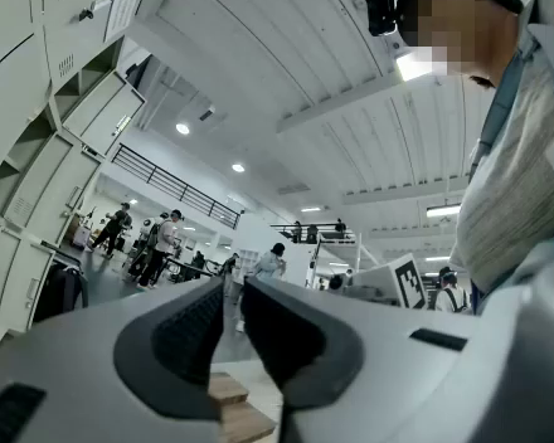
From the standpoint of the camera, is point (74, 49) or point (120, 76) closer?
point (74, 49)

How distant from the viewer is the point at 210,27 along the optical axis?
1.015 m

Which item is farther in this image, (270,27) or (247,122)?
(247,122)

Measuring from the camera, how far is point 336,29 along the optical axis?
1000 mm

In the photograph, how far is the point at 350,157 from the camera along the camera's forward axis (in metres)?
2.369

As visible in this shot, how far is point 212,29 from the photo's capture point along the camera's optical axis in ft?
3.399

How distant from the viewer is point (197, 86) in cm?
140.5

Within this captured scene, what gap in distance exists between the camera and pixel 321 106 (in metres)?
1.658

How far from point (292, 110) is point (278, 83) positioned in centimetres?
34.4

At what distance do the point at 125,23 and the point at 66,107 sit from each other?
1.500 feet

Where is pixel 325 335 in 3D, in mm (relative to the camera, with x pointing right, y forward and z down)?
(19, 67, 41)

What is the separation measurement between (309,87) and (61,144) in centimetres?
190.0

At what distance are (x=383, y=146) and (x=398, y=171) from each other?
569 millimetres

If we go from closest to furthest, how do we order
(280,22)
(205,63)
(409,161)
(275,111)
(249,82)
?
(280,22), (205,63), (249,82), (275,111), (409,161)

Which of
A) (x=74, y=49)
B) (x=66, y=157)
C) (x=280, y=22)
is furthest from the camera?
(x=280, y=22)

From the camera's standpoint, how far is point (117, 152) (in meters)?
3.251

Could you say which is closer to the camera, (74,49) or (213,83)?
(74,49)

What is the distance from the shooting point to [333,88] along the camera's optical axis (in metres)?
1.517

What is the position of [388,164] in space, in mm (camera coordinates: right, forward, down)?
(1467, 2334, -686)

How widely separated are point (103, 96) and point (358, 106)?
188.0cm

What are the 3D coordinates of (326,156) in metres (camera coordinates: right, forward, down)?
(0.671, 2.431, -0.826)

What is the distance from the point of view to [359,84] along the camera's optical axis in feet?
4.687

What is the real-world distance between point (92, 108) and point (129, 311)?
0.996 metres
